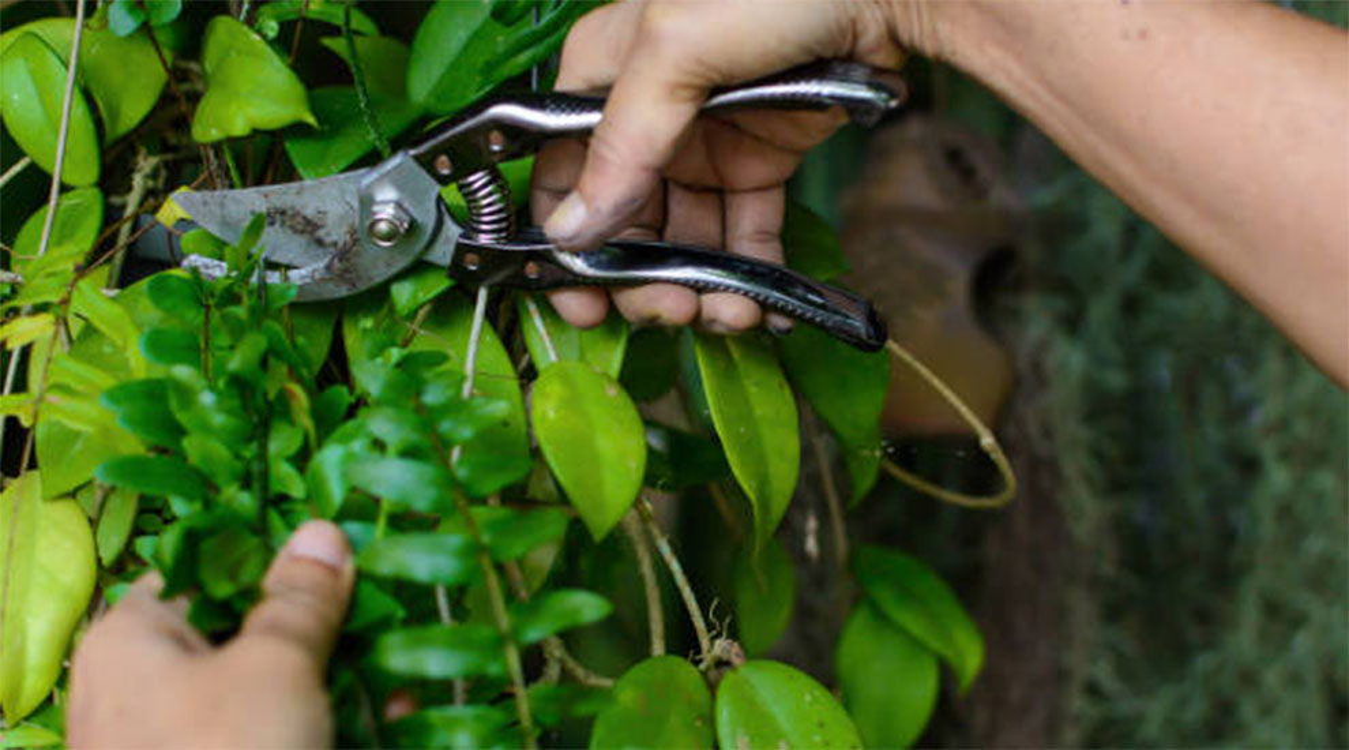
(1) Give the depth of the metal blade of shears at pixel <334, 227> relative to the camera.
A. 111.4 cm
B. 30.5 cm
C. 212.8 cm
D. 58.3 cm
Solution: D
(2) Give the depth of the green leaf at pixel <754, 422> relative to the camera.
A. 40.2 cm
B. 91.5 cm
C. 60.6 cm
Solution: C
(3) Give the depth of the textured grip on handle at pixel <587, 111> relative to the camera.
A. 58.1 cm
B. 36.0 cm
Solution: A
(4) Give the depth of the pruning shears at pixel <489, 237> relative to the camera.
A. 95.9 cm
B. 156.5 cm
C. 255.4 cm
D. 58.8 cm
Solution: D
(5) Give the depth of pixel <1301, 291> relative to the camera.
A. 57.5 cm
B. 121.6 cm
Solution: A
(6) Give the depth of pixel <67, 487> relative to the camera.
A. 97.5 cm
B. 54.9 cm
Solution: B
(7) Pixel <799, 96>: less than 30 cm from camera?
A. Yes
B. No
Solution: B
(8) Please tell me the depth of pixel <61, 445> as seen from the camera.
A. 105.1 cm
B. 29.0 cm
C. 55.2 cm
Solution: C
